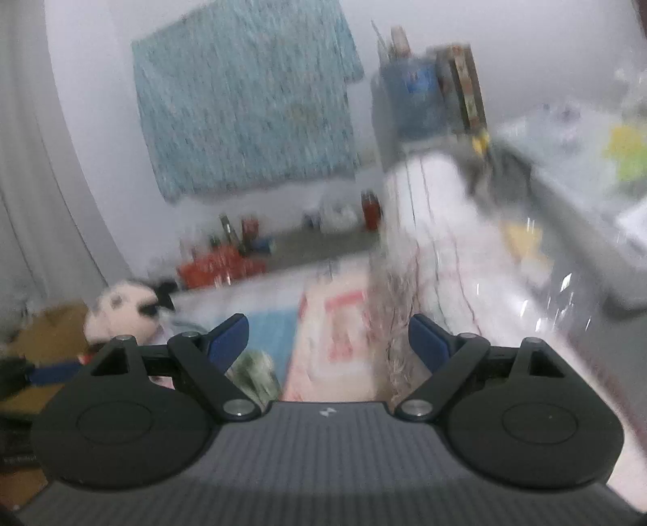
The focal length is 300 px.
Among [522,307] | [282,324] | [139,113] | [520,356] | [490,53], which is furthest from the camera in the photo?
[139,113]

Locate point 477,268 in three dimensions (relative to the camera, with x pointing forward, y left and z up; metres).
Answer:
(0.157, -0.087, -0.007)

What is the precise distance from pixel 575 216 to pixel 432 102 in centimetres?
131.7

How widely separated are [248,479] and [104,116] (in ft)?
6.06

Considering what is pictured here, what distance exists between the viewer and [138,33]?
1.24 metres

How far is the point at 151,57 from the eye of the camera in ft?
4.34

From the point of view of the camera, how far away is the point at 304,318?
0.965 ft

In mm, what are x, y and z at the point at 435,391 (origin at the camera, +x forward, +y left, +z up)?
(63, -26, -32)

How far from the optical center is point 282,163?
1615mm

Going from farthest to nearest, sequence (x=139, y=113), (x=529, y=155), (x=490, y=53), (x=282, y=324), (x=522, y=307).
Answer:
(x=139, y=113), (x=490, y=53), (x=282, y=324), (x=529, y=155), (x=522, y=307)

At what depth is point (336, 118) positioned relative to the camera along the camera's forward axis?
1489mm

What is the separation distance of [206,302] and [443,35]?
1610 mm

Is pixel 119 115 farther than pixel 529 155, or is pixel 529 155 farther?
pixel 119 115

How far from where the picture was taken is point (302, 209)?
174.0 cm

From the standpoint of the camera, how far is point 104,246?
4.205 feet

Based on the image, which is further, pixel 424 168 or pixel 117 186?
pixel 117 186

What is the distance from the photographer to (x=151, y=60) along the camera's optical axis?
4.366 ft

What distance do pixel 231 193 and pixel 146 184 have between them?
1.720ft

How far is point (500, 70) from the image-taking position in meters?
1.19

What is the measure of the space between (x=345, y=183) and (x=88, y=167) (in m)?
1.38

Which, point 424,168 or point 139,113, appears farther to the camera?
point 139,113

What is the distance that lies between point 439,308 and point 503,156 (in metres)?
0.20

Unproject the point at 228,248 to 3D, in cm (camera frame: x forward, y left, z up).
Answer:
(159.2, 50.6, 3.4)
